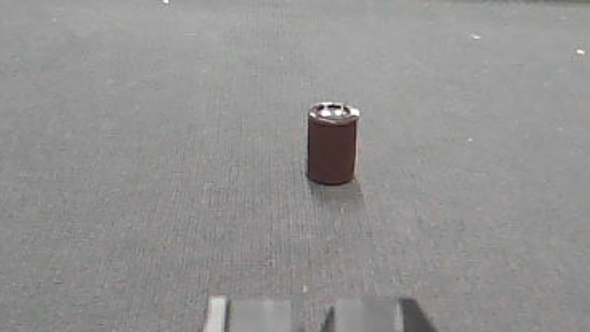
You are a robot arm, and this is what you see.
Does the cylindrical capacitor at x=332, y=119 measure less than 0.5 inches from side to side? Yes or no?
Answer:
No.
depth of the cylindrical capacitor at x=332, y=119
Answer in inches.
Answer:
Close to 18.1 inches.
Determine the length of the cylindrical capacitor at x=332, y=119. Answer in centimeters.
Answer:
4.8 centimeters or so.
